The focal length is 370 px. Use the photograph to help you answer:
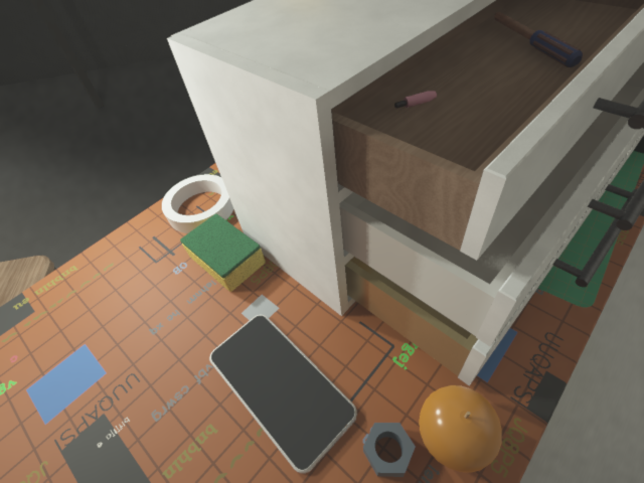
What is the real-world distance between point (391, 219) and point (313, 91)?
7.18 inches

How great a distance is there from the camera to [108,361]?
421 millimetres

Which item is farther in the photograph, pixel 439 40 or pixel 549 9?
pixel 549 9

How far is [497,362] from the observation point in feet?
1.238

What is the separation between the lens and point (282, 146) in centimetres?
28.8

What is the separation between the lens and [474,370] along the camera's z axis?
32.7 cm

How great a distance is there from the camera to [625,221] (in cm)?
30.5

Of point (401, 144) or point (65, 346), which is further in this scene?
point (65, 346)

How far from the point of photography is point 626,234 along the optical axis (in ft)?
1.515

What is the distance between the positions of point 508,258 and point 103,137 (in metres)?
2.358

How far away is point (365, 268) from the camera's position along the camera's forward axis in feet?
1.475

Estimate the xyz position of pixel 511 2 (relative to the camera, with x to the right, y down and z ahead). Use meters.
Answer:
(0.253, -0.318, 0.497)

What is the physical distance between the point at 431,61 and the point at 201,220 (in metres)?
0.352

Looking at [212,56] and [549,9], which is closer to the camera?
[212,56]

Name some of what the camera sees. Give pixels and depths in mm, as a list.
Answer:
- sponge [223, 252]: 460 mm
- plug [416, 100]: 352 mm
- phone [284, 391]: 371 mm
- nut [399, 438]: 324 mm

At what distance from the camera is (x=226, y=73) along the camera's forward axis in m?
0.280

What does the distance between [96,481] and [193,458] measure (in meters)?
0.091

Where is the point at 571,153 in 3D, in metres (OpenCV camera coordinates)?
(0.280, -0.099, 0.419)
